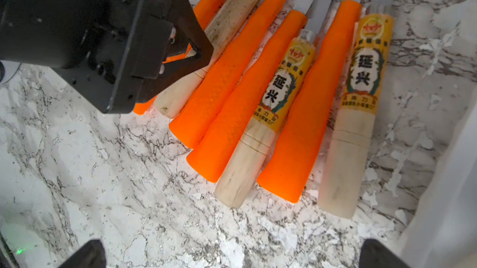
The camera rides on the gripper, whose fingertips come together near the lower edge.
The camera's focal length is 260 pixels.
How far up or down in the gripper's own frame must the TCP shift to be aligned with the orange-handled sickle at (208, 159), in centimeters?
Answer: down 4.1 centimeters
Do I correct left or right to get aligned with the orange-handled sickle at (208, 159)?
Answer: left
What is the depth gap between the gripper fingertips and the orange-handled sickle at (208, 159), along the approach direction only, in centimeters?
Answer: 10.7 centimeters
